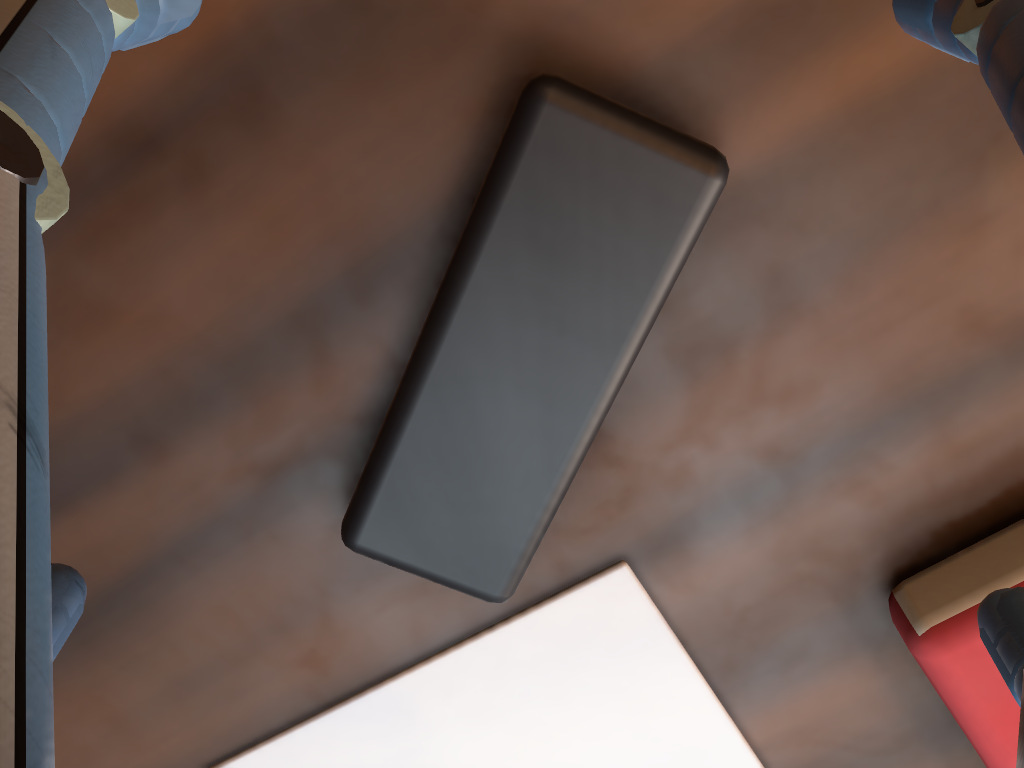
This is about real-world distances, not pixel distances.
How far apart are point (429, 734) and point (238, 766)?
0.199ft

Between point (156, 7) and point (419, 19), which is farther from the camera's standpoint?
point (419, 19)

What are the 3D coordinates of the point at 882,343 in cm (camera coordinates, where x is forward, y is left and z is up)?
(22.9, -9.2, 1.0)

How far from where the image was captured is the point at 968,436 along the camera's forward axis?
0.779 ft

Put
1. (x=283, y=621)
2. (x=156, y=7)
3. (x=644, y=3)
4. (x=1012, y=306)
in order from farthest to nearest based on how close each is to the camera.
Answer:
(x=283, y=621), (x=1012, y=306), (x=644, y=3), (x=156, y=7)

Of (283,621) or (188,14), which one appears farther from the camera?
(283,621)

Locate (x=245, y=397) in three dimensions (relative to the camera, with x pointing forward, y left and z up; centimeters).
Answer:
(23.9, 6.9, -0.4)

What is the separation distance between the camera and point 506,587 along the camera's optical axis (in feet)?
0.792

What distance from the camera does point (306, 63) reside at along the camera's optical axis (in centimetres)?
20.8

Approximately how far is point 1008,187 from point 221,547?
0.220 meters

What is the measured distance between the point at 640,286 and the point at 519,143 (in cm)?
4.2

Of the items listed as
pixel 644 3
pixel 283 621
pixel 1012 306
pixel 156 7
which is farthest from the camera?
pixel 283 621

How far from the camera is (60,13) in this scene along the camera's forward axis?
93 millimetres

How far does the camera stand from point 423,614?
0.263 meters

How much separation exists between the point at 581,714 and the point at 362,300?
0.138 m

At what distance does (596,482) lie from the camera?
24.5cm

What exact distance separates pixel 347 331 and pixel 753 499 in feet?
0.379

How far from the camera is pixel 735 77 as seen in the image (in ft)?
0.676

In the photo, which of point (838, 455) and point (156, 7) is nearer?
point (156, 7)

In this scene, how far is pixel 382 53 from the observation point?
20.6 cm

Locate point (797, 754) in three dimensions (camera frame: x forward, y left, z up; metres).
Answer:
(0.278, -0.086, -0.112)

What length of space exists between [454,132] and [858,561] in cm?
15.7

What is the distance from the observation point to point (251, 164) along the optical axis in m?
0.216
